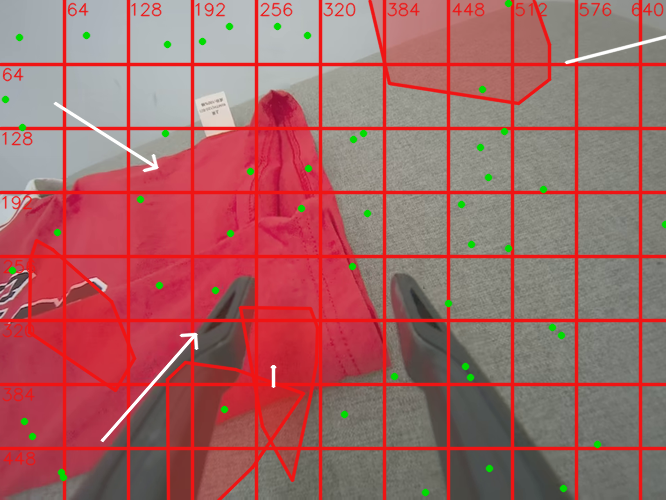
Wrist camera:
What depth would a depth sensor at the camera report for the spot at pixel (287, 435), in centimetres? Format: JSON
{"estimate_cm": 13.2}
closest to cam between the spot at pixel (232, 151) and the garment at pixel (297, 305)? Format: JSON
{"estimate": "garment at pixel (297, 305)"}
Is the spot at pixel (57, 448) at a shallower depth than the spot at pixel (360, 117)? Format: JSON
{"estimate": true}
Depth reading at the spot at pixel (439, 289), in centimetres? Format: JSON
{"estimate_cm": 15.1}
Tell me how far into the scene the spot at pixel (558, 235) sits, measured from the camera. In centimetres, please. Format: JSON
{"estimate_cm": 15.2}
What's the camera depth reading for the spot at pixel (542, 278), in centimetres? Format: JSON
{"estimate_cm": 14.2}
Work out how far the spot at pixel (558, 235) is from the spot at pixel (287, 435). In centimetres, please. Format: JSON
{"estimate_cm": 14.4}
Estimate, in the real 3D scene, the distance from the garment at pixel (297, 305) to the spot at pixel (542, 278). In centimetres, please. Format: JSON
{"estimate_cm": 10.4}
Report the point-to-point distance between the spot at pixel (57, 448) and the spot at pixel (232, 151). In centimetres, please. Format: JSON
{"estimate_cm": 19.8}
